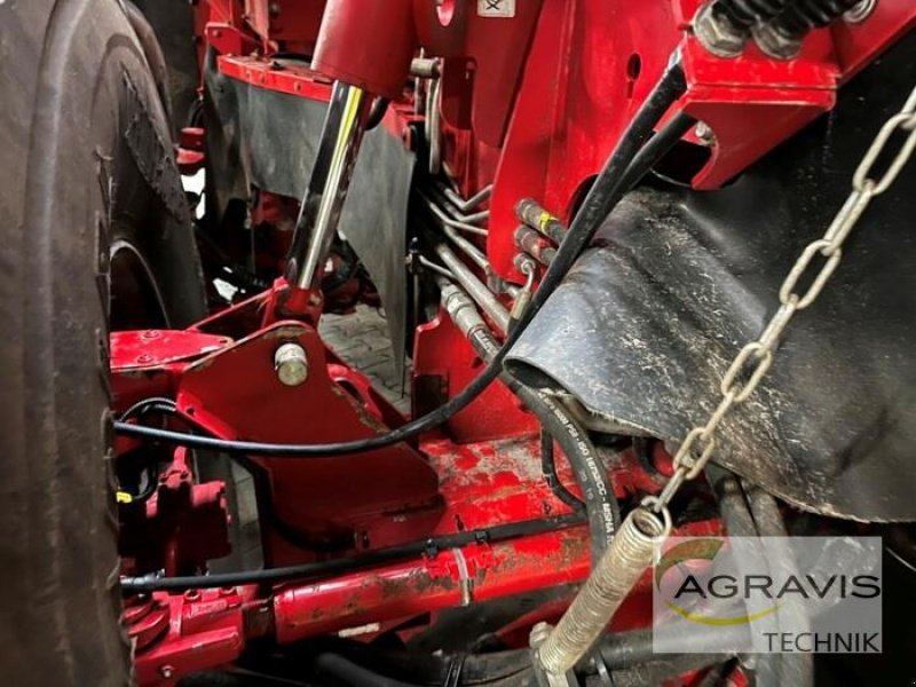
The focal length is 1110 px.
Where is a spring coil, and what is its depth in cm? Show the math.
Pixel: (602, 592)
Endpoints: (549, 672), (654, 515)
Apparent size = sqrt((654 - 549)^2 + (672 - 515)^2) = 189 px
Actual size ≈ 16.7 cm
Depth = focal length * actual size / apparent size = 1110 * 16.7 / 189 = 98.1 cm
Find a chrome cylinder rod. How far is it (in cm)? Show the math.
Pixel: (328, 184)
Endpoints: (300, 287), (355, 86)
Apparent size = sqrt((355 - 300)^2 + (287 - 86)^2) = 208 px
Actual size ≈ 27.4 cm
Depth = focal length * actual size / apparent size = 1110 * 27.4 / 208 = 146.2 cm
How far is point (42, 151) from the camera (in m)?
0.984
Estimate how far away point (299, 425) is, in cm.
147.1
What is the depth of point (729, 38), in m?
0.900
